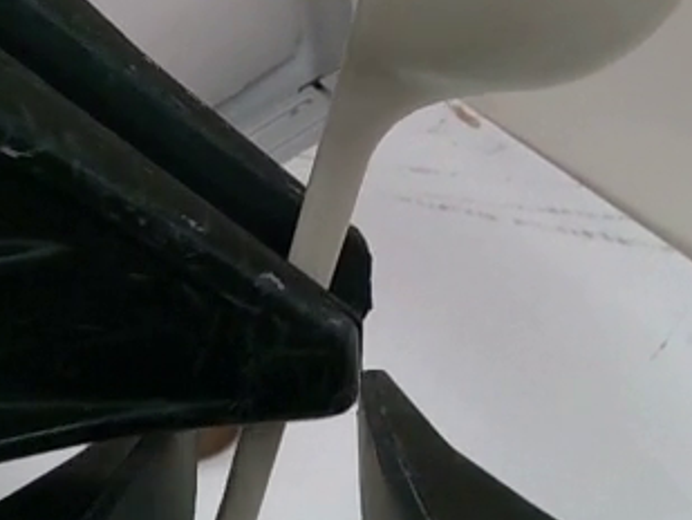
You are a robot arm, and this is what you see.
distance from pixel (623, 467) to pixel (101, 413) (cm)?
Roughly 43.6 cm.

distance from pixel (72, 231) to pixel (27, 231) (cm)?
Roughly 0.5 cm.

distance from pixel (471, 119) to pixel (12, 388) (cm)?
Roughly 60.7 cm.

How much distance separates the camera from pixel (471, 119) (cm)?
Depth: 67.9 cm.

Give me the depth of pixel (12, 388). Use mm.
99 mm, roughly.

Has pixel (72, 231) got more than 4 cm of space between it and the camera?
yes

